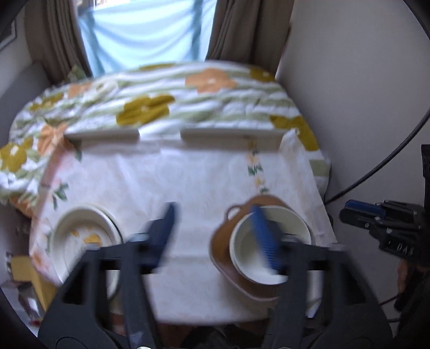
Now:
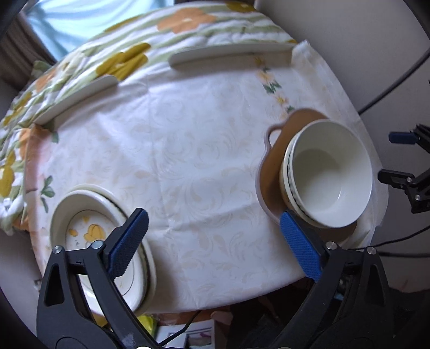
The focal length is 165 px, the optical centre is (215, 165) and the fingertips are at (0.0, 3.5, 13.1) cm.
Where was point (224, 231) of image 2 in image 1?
[185, 268]
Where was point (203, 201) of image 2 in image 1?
[177, 244]
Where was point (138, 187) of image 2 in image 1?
[134, 221]
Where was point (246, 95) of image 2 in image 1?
[231, 174]
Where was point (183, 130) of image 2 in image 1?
[176, 191]
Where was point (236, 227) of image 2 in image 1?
[195, 268]
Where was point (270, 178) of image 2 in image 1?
[226, 242]
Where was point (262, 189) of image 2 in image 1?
[215, 247]
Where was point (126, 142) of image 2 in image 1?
[134, 187]
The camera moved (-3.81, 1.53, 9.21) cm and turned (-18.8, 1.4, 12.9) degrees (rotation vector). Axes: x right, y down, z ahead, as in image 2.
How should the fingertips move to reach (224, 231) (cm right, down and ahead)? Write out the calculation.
Match in image 1: (185, 268)
Lens distortion: significant, but it mostly cancels in the depth
Corrected for the turn = (185, 268) rotated by (18.8, -1.4, -12.9) degrees = (200, 208)
Disparity in x = 200 - 224 = -24 px
Pixels from centre = 200 - 215 = -15 px
Depth = (focal length * move right - pixels from centre * move ahead) / disparity = (165 * (-3.81) - (-15) * 9.21) / (-24) = (-628.65 - (-138.15)) / (-24) = -490.5 / (-24) = 20.4 cm
Right of the camera ~ 1.1 cm
Down from the camera ~ 8.8 cm
From the fingertips = (right, down, depth) - fingertips = (1.1, 8.8, 20.4) - (0.0, 3.5, 13.1) = (1.1, 5.3, 7.3) cm
Is that point where the fingertips would close? no
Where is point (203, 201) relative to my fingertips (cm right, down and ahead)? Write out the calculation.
Match in image 1: (177, 244)
Lens distortion: too large to triangulate
Depth ~ 21.9 cm
Right of the camera = (x - centre x) * depth / focal length = (203 - 215) * 21.9 / 165 = -1.6 cm
Down from the camera = (y - centre y) * depth / focal length = (201 - 165) * 21.9 / 165 = 4.8 cm
From the fingertips = (right, down, depth) - fingertips = (-1.6, 4.8, 21.9) - (0.0, 3.5, 13.1) = (-1.6, 1.3, 8.8) cm
Is that point where the fingertips would close? no
